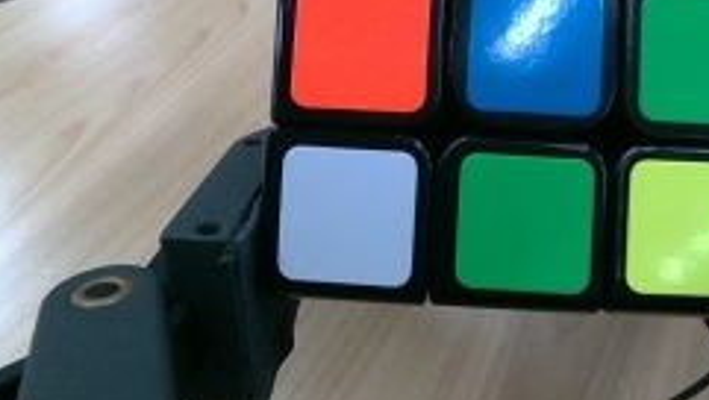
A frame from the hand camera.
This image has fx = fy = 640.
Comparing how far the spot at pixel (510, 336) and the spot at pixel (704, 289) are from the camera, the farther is the spot at pixel (510, 336).
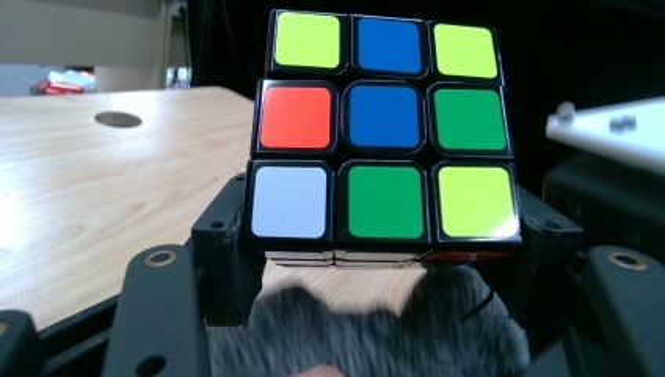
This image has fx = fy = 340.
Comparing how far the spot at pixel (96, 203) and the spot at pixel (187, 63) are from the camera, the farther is the spot at pixel (187, 63).
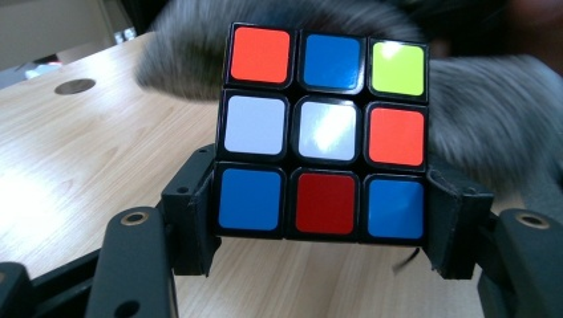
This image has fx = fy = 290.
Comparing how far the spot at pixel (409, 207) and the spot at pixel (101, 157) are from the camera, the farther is the spot at pixel (101, 157).
